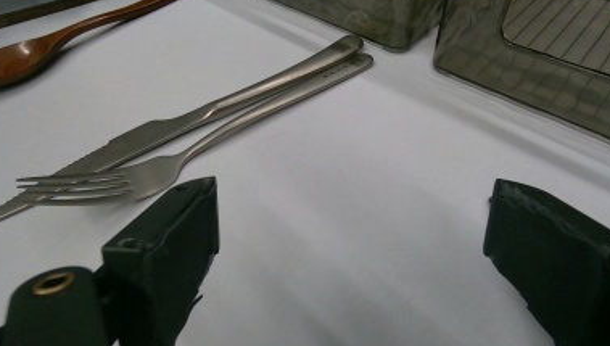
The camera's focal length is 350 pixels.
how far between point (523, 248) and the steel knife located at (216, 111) ~16.2 cm
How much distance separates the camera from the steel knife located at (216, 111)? ~19.6 cm
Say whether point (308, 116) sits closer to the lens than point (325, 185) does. No
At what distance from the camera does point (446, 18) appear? ~18.4 cm
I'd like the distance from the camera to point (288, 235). ~14.8 cm
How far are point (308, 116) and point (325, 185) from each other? ~4.8 cm
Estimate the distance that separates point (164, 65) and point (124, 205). ~11.3 cm
